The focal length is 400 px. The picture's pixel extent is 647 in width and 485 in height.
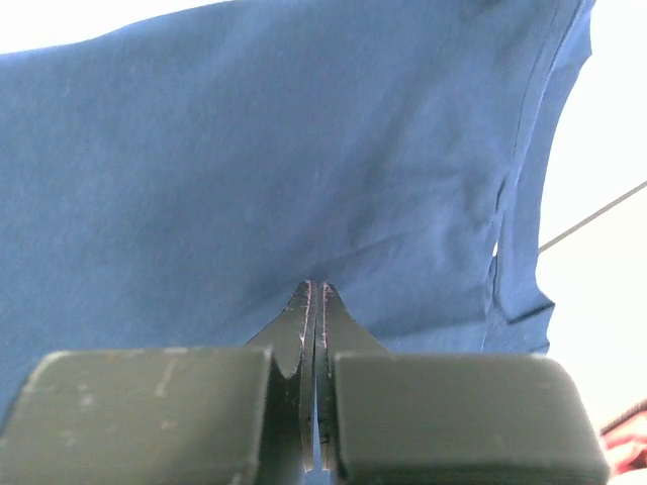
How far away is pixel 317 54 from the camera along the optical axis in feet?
0.440

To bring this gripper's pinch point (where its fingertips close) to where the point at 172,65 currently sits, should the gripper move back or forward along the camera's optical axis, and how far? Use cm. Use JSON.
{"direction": "back", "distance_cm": 2.8}

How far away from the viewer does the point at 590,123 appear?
0.648 ft

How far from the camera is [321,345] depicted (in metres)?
0.087

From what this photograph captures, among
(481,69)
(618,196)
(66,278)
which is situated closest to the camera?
(66,278)

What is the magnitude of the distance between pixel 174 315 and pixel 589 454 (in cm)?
14.4

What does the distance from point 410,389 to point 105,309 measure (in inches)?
5.49

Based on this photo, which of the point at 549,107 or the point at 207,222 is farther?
the point at 549,107

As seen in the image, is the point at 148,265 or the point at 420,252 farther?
the point at 420,252

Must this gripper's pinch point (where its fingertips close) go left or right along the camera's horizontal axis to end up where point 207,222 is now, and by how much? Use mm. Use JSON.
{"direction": "left", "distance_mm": 40}

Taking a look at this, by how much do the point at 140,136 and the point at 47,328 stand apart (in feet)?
0.247

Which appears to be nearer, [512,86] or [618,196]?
[512,86]

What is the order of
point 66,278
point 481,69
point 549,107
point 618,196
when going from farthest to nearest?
point 618,196
point 549,107
point 481,69
point 66,278

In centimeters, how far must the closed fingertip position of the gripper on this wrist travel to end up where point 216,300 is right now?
4.0

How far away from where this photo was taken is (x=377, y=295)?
0.581ft

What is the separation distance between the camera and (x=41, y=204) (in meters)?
0.125

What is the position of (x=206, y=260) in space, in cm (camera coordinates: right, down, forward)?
(-4.4, 0.7, 14.8)

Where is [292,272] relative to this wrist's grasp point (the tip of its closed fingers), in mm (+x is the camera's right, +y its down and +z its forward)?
(-10, -6, 11)

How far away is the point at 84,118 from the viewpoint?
0.120 metres

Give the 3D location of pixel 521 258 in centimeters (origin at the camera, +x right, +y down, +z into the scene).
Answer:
(10.3, 0.8, 20.7)

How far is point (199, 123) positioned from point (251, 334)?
0.084 meters

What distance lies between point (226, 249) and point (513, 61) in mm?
137

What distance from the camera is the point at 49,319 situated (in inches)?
5.38

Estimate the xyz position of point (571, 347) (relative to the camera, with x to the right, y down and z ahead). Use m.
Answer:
(0.166, 0.071, 0.264)

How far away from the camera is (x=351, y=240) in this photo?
0.165 metres

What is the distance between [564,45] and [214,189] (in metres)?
0.153

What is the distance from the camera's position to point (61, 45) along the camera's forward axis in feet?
0.366
